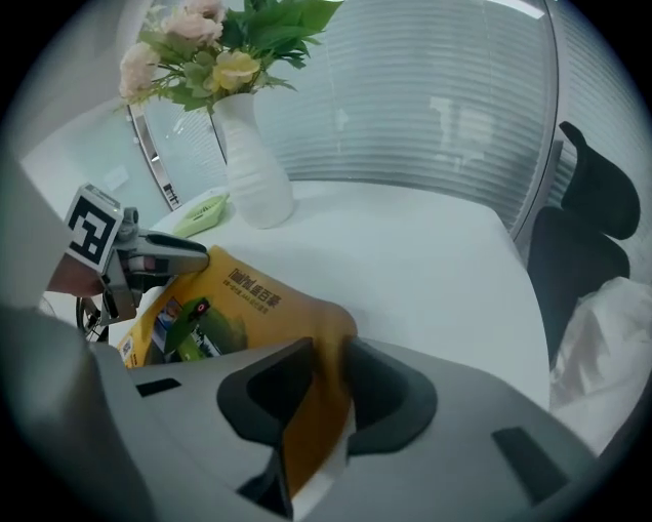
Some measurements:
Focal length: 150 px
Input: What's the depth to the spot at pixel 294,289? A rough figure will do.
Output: Approx. 15 centimetres
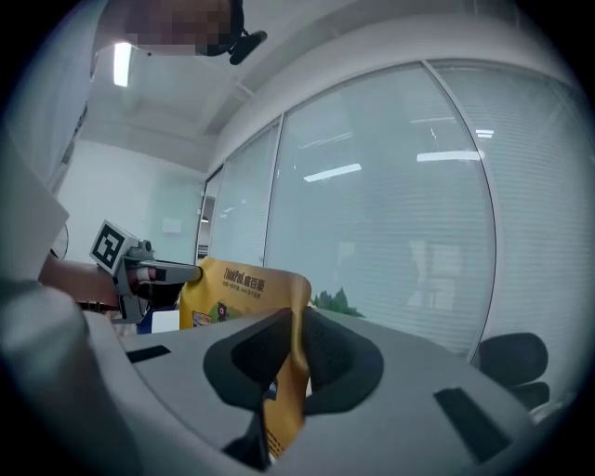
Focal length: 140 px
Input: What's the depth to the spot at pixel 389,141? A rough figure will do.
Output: Approx. 46 centimetres
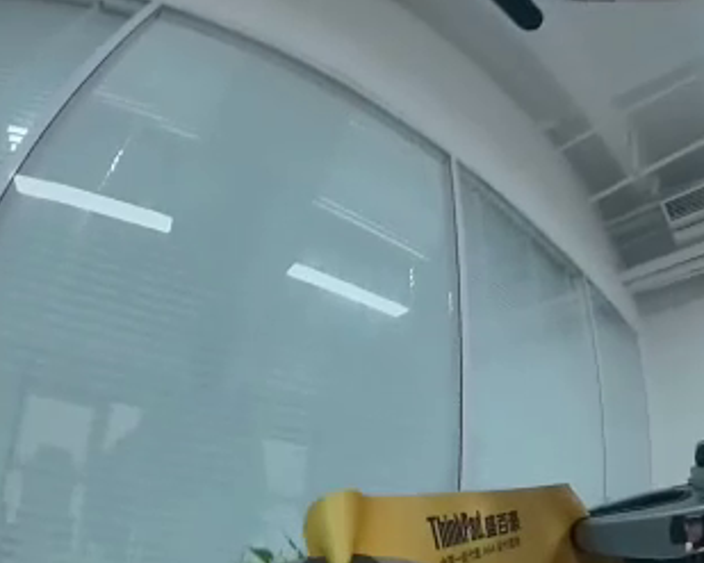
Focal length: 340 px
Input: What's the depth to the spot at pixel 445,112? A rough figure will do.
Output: Approx. 145 centimetres
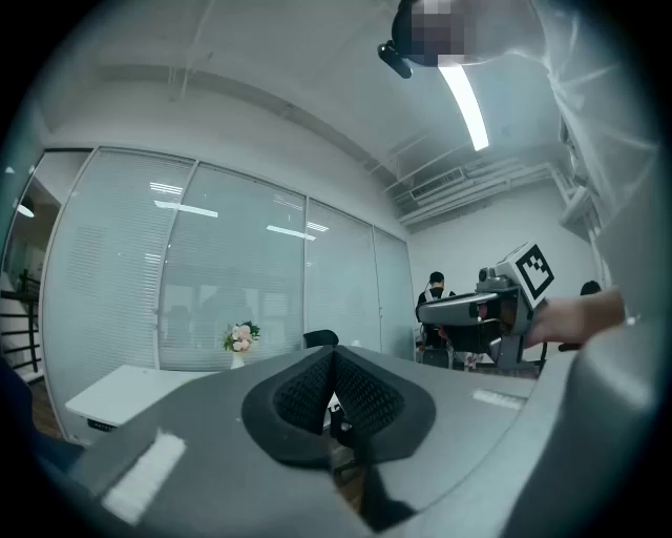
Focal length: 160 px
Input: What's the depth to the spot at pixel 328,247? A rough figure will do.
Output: Approx. 160 centimetres
